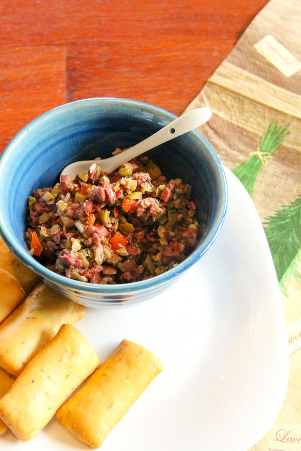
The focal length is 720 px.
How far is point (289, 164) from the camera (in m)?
0.552
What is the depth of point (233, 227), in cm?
47.0
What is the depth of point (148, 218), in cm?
42.2
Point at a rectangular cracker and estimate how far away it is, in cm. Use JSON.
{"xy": [109, 393], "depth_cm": 40.2}
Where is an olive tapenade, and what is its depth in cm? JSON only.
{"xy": [112, 223], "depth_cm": 42.0}
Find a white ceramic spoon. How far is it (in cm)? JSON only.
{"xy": [144, 144], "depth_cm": 43.2}
